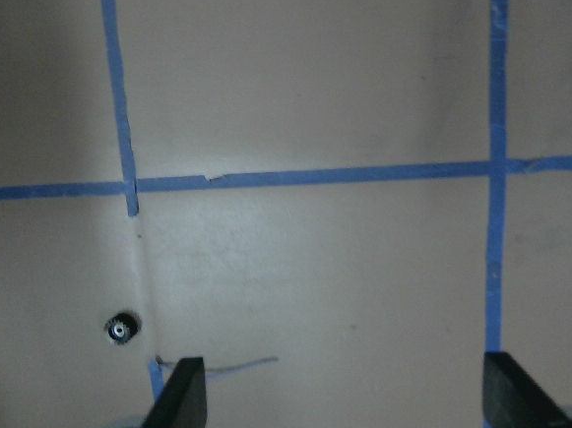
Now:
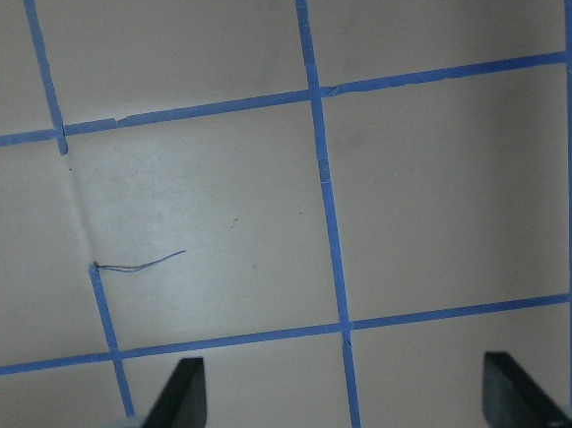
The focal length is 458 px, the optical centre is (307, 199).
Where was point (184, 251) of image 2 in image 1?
[276, 359]
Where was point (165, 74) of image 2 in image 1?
[282, 121]
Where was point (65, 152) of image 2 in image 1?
[135, 212]
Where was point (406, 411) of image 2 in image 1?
out of view
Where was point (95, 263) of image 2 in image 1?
[157, 358]
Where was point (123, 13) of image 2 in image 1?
[233, 31]
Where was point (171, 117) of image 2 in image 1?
[283, 181]
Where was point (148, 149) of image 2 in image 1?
[245, 220]
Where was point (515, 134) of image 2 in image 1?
out of view
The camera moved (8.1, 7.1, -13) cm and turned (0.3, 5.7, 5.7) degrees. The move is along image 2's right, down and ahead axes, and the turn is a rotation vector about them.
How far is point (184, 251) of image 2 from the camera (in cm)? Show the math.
Same point in image 1: (276, 359)
Lens distortion: small
Corrected for the turn = (276, 359) rotated by (-0.3, -5.7, -5.7) degrees = (246, 368)
Shift in y = 368 - 251 = 117 px
Pixels from centre = 368 - 199 = 169 px
Depth = (focal length * move down - pixels from centre * move ahead) / shift = (458 * 7.1 - 169 * (-13)) / 117 = (3251.8 - (-2197)) / 117 = 5448.8 / 117 = 46.6 cm
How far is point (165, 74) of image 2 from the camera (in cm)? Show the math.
Same point in image 1: (282, 121)
Lens distortion: small
Corrected for the turn = (282, 121) rotated by (-0.3, -5.7, -5.7) degrees = (228, 128)
Shift in x = 228 - 165 = 63 px
Pixels from centre = 228 - 307 = -79 px
Depth = (focal length * move right - pixels from centre * move ahead) / shift = (458 * 8.1 - (-79) * (-13)) / 63 = (3709.8 - 1027) / 63 = 2682.8 / 63 = 42.6 cm
